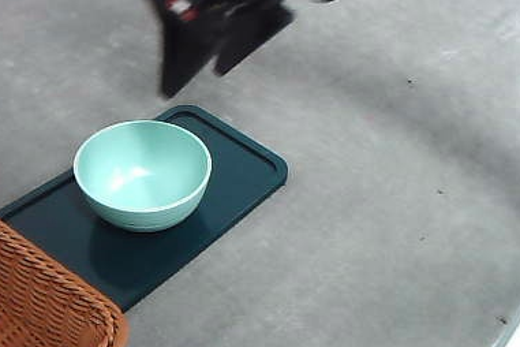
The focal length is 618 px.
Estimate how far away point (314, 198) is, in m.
0.634
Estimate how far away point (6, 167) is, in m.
0.626
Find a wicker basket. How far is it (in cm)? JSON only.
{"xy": [34, 296], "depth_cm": 47.8}
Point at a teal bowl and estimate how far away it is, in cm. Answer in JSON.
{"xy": [143, 171], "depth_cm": 61.4}
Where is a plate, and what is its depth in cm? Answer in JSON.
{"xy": [239, 174], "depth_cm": 64.5}
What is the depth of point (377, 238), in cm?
60.4
